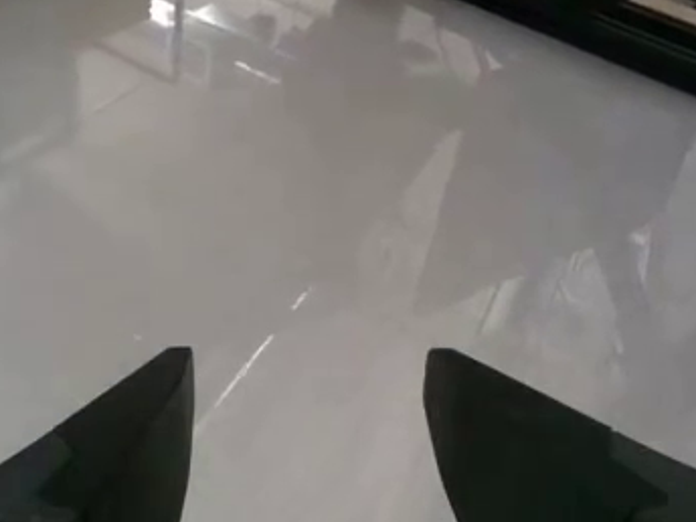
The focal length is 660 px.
Of point (x=636, y=199) and point (x=21, y=162), the one sitting further away is point (x=636, y=199).
The estimated depth of point (x=294, y=423) from the camera is 214 millimetres.
Weighing point (x=17, y=330) against point (x=460, y=92) for camera distance, the nearer is point (x=17, y=330).
Point (x=31, y=478) and point (x=694, y=282) differ in depth, and the closer of them is point (x=31, y=478).
The estimated distance from point (x=636, y=199) to point (x=31, y=478) is 359 millimetres.
